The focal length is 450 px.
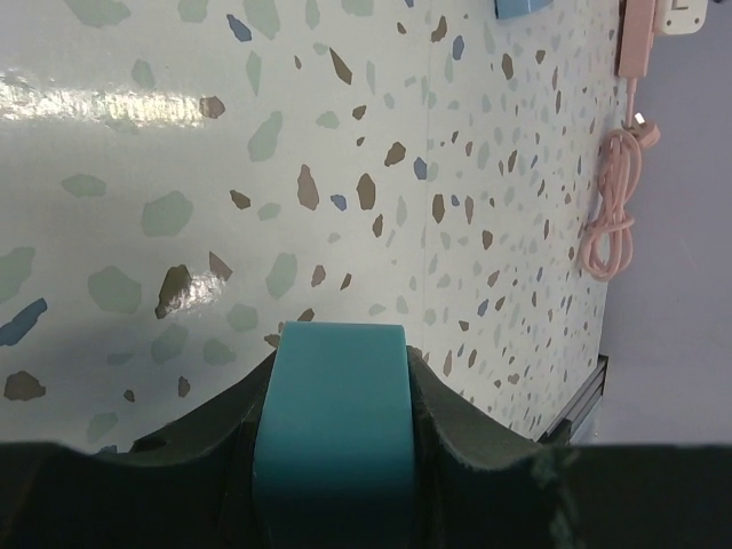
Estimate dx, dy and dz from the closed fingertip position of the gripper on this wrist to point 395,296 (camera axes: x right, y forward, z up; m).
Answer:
(0.021, 0.121, 0.013)

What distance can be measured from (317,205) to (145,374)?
102 millimetres

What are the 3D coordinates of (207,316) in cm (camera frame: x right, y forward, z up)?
(-6.5, 17.6, -1.5)

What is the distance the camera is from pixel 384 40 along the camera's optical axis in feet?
0.737

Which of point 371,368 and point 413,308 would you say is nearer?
point 371,368

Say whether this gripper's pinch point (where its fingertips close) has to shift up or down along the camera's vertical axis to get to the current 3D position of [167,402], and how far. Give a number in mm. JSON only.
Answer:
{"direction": "down", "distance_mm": 23}

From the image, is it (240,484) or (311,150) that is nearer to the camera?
(240,484)

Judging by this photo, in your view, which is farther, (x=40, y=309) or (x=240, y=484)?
(x=40, y=309)

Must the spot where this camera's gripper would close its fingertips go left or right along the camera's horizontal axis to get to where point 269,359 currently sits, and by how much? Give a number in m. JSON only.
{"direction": "left", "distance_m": 0.021}

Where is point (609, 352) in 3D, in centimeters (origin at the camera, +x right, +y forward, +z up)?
(39.9, 74.9, -12.6)

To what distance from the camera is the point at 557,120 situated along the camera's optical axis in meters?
0.419

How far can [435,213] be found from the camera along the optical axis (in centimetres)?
28.6

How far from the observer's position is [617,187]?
52.9 cm

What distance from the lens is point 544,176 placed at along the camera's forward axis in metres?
0.418

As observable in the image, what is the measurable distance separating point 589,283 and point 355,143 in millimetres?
499

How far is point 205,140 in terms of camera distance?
0.534ft

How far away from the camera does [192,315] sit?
17.1cm

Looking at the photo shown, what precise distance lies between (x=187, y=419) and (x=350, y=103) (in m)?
0.173

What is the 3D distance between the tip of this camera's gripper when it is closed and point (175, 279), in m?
0.070

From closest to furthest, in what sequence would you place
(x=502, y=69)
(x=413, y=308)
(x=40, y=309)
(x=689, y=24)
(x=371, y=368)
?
(x=371, y=368) → (x=40, y=309) → (x=413, y=308) → (x=502, y=69) → (x=689, y=24)

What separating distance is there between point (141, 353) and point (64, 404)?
2.7 cm

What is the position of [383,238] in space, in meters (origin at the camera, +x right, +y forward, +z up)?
(0.006, 0.251, 0.022)

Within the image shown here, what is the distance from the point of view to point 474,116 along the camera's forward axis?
0.302 m

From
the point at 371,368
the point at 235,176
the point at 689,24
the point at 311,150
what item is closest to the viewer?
the point at 371,368

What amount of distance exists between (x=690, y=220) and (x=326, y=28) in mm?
646

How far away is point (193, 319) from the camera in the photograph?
0.172m

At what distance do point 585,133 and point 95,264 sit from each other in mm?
497
